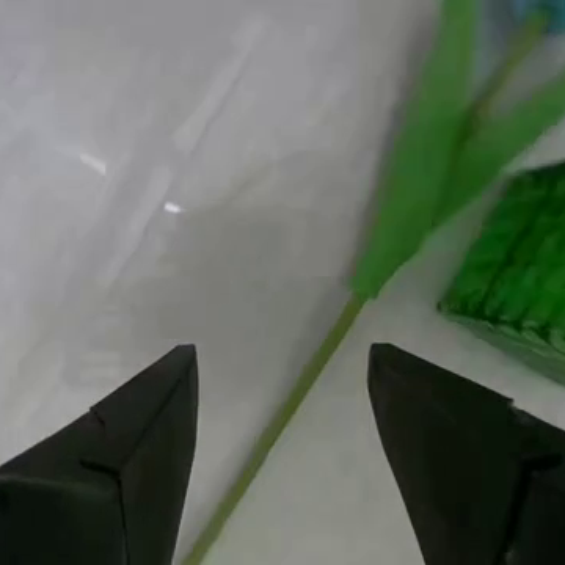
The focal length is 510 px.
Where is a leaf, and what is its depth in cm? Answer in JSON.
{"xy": [421, 156], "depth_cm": 15.1}
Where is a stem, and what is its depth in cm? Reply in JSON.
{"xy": [270, 433], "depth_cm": 16.2}
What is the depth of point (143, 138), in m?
0.15
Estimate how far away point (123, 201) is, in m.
0.15
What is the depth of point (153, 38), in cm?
15.2
